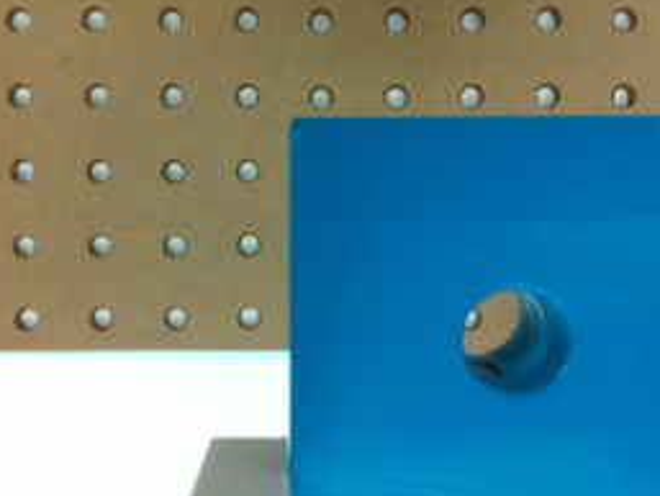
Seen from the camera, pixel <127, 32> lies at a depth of 10.1 in.
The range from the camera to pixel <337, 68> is 10.2 in.
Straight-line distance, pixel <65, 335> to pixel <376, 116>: 5.0 in.
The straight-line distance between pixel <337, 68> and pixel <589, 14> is 3.3 in.
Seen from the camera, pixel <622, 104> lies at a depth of 10.5 in.
